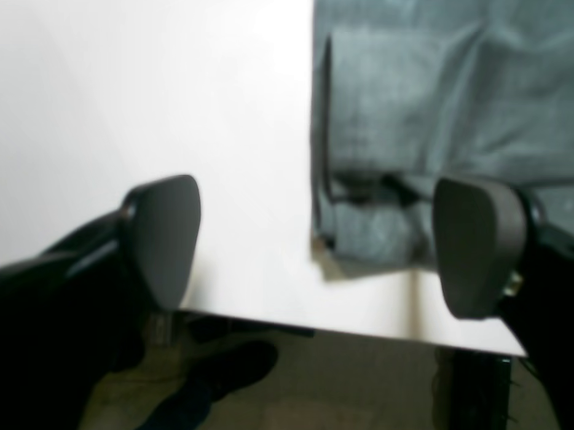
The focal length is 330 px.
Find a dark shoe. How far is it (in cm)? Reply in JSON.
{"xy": [232, 369], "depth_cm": 87.7}
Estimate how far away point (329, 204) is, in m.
0.143
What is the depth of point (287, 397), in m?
0.924
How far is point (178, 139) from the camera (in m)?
0.156
